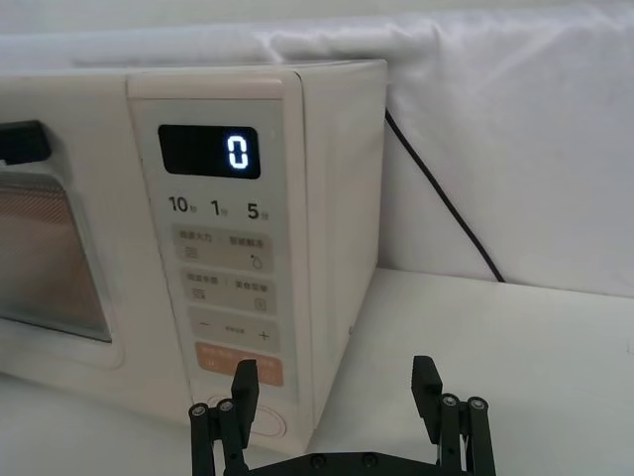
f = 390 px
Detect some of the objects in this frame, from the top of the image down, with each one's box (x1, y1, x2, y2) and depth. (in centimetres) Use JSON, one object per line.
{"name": "white satin cloth", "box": [0, 3, 634, 296], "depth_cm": 39.3}
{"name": "white microwave oven", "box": [0, 60, 386, 452], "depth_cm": 21.2}
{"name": "black power cord", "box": [385, 110, 505, 283], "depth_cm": 43.8}

